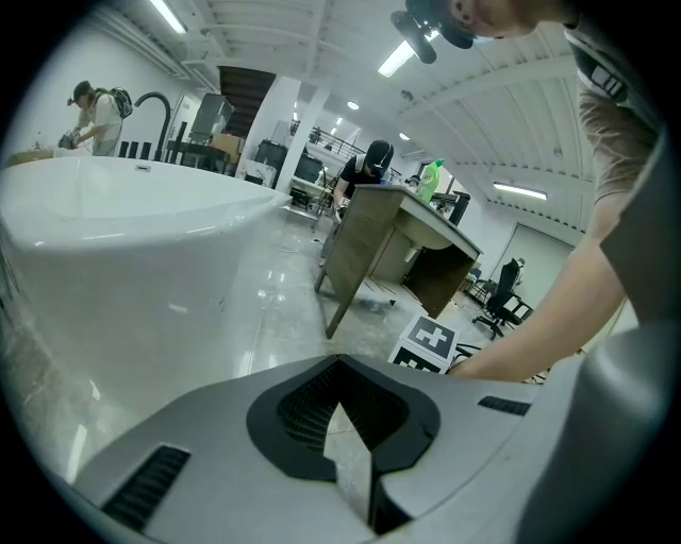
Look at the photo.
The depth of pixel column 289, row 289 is 40.6 inches.
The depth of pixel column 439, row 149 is 110.9 inches.
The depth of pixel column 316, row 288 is 44.5 inches.
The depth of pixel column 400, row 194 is 20.7 inches.
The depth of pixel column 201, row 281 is 2.8 inches.
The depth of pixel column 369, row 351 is 32.4 inches.
